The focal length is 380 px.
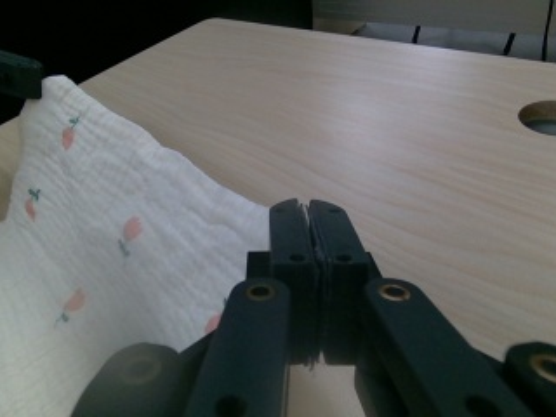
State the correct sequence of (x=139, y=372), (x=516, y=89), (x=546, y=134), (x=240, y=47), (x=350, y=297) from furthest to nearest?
(x=240, y=47) > (x=516, y=89) > (x=546, y=134) > (x=350, y=297) > (x=139, y=372)

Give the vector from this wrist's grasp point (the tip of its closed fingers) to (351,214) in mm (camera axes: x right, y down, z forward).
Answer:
(44, -4, 145)

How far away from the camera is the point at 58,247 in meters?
0.263

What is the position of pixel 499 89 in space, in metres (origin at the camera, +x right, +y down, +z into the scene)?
(0.189, -0.102, 0.325)

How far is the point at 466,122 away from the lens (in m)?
0.303

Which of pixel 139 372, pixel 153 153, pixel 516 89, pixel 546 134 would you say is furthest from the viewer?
pixel 516 89

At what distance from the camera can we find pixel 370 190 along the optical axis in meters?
0.270

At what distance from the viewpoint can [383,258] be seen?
0.746ft

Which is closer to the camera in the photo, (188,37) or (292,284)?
(292,284)

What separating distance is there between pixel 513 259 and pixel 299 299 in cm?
18.1

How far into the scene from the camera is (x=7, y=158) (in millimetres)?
420

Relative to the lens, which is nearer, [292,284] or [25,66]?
[292,284]

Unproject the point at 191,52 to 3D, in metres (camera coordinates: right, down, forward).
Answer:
(-0.124, -0.224, 0.539)

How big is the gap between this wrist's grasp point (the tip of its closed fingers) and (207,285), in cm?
8.4

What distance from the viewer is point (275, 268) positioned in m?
0.077

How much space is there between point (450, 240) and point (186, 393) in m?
0.209

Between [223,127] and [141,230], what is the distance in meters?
0.185

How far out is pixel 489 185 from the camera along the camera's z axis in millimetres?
251

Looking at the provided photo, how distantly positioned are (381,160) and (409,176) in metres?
0.027

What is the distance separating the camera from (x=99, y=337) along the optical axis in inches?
8.67

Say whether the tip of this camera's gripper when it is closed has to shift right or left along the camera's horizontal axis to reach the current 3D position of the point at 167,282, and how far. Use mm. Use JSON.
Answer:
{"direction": "left", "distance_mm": 65}

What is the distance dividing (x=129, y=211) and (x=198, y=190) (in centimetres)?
5.5

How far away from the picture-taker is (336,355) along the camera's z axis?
8.0cm

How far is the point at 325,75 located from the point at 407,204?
8.27 inches

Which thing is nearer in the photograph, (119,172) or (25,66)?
(119,172)

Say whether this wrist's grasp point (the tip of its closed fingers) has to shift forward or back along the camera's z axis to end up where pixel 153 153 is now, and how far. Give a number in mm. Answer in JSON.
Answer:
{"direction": "forward", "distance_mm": 105}

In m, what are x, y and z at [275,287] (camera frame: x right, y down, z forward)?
(-0.001, 0.015, 0.070)
